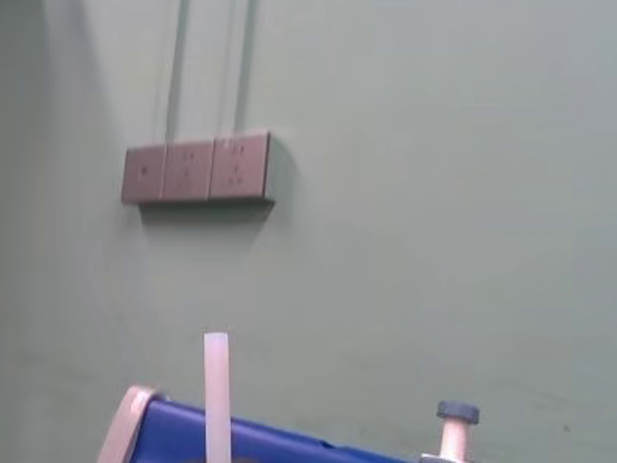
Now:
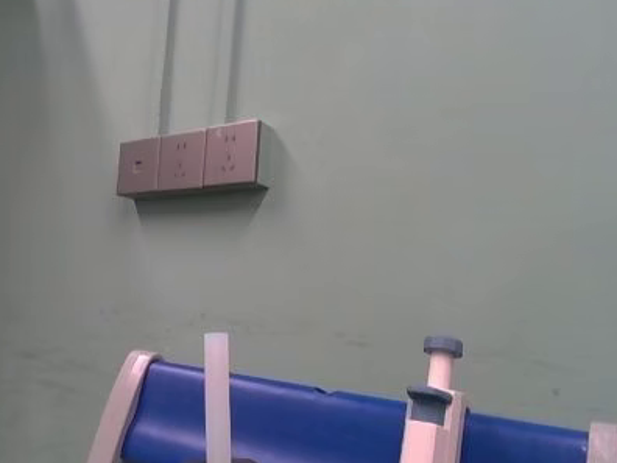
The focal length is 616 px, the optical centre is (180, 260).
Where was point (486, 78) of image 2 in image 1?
[504, 99]
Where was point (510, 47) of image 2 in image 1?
[529, 68]
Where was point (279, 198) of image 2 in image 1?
[286, 213]
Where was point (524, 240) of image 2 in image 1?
[538, 269]
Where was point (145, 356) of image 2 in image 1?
[145, 393]
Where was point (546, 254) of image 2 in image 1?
[560, 285]
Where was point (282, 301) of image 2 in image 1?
[287, 319]
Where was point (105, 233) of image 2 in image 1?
[108, 240]
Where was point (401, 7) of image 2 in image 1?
[417, 21]
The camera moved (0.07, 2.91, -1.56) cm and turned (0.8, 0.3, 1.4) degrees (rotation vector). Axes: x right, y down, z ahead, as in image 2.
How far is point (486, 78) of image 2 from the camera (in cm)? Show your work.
In image 1: (504, 99)
Lens distortion: small
Without the rotation = (504, 99) rotated by (-0.8, -0.3, -1.4) degrees = (495, 101)
Disparity in y = 101 - 78 = 23 px
Pixels from centre = 101 - 260 = -159 px
Depth = (focal length · move down - pixels from centre · move ahead) / disparity = (616 · 2.91 - (-159) · (-1.56)) / 23 = (1792.56 - 248.04) / 23 = 1544.52 / 23 = 67.2 cm
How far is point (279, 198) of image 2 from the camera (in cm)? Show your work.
In image 1: (286, 213)
Lens distortion: small
Without the rotation = (286, 213) rotated by (-0.8, -0.3, -1.4) degrees = (282, 219)
Disparity in y = 219 - 198 = 21 px
Pixels from centre = 219 - 260 = -41 px
Depth = (focal length · move down - pixels from centre · move ahead) / disparity = (616 · 2.91 - (-41) · (-1.56)) / 21 = (1792.56 - 63.96) / 21 = 1728.6 / 21 = 82.3 cm
